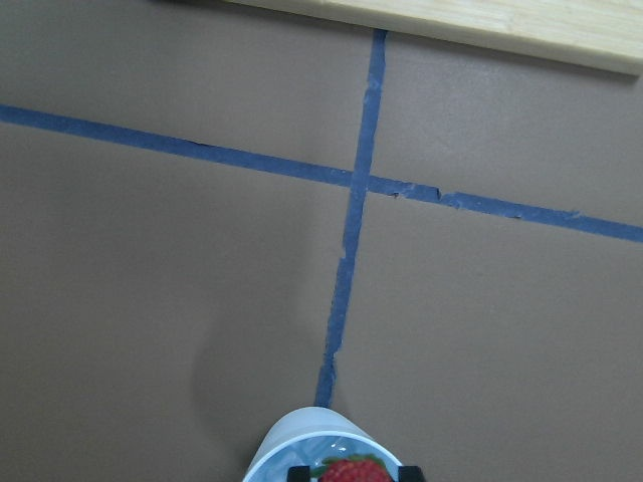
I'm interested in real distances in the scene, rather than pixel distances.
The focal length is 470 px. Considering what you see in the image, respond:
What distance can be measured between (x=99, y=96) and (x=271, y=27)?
11.0 cm

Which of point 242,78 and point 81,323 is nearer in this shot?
point 81,323

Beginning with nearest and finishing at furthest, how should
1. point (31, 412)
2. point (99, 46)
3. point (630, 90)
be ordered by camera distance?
point (31, 412), point (99, 46), point (630, 90)

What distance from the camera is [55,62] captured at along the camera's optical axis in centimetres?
27.2

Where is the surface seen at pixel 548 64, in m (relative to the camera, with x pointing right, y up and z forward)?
(0.144, 0.114, 0.297)

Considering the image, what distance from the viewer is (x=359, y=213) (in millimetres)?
277

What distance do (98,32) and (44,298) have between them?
0.518 ft

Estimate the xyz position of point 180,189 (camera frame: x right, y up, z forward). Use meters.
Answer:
(-0.082, 0.032, 0.270)

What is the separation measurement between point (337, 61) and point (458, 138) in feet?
0.288

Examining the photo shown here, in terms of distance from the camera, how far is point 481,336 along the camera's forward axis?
0.276m

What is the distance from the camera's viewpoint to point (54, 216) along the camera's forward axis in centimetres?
26.3

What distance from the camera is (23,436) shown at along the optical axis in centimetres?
25.0

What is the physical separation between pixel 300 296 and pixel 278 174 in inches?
2.88

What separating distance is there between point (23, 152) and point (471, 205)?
0.862 ft

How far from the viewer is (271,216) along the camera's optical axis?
273 millimetres

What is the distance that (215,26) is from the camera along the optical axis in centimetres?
28.2

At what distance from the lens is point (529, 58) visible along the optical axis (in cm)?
29.6

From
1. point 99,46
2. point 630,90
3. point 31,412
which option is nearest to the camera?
point 31,412

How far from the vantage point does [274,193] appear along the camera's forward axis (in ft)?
0.900

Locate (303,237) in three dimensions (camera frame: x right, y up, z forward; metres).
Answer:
(-0.011, 0.004, 0.273)

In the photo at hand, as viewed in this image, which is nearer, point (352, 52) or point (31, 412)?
point (31, 412)

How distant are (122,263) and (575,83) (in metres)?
0.298

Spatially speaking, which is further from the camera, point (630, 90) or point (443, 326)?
point (630, 90)
